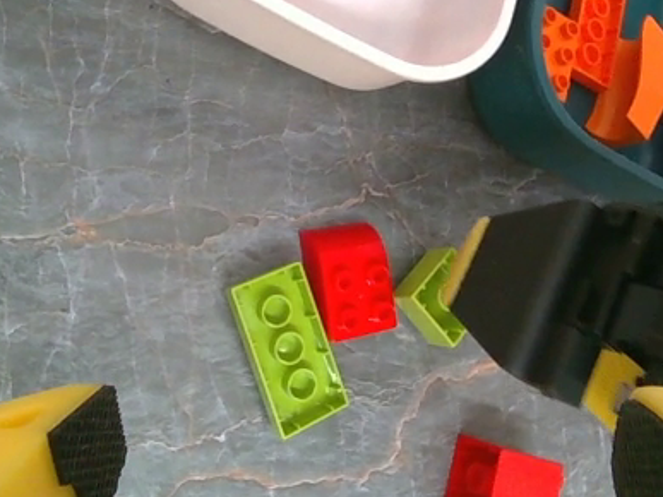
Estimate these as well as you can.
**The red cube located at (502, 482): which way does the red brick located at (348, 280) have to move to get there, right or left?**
Right

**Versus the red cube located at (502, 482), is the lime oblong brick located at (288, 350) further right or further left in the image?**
Left

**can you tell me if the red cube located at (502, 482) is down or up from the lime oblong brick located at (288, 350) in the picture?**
Down

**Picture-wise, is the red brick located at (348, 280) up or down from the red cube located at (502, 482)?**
Up

